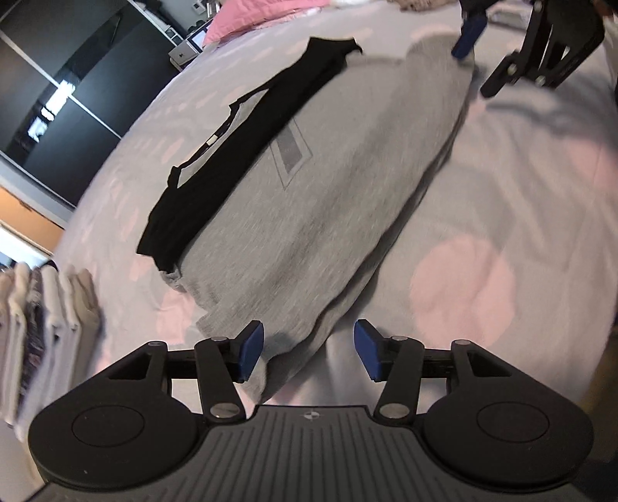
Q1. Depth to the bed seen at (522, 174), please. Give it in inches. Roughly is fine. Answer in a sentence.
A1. The distance between the lens and the bed seen at (522, 174) is 6 in.

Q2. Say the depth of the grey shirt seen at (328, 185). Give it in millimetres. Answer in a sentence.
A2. The estimated depth of the grey shirt seen at (328, 185) from the camera is 228 mm.

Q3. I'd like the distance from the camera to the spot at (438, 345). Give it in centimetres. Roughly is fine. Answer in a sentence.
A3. The spot at (438, 345) appears at a camera distance of 15 cm.

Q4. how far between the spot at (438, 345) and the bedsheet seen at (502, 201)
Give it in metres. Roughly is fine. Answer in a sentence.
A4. The vector from the spot at (438, 345) to the bedsheet seen at (502, 201) has a length of 0.10 m.

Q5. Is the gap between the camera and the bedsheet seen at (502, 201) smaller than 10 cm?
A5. no

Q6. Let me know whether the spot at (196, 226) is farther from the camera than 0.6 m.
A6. no

